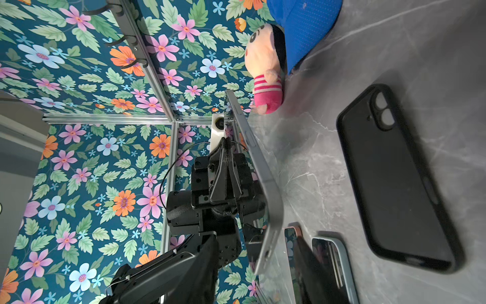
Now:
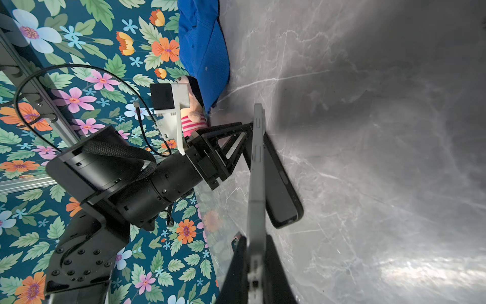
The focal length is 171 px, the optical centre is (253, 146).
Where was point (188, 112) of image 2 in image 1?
[265, 70]
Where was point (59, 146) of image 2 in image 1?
[148, 92]
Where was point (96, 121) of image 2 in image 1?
[177, 73]
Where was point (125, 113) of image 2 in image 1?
[201, 68]
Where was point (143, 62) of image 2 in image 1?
[225, 9]
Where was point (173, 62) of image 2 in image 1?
[255, 11]
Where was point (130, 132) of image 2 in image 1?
[202, 89]
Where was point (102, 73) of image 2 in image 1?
[186, 20]
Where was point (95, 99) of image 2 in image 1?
[178, 49]
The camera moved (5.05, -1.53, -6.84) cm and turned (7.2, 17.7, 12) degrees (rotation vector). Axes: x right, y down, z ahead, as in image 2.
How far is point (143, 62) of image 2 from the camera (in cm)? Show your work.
Same point in image 1: (225, 9)
Lens distortion: small, but non-square pixels can throw off triangulation
Depth ≈ 50.5 cm
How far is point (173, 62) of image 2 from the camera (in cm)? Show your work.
Same point in image 1: (255, 11)
Lens distortion: small, but non-square pixels can throw off triangulation
Depth ≈ 53.8 cm
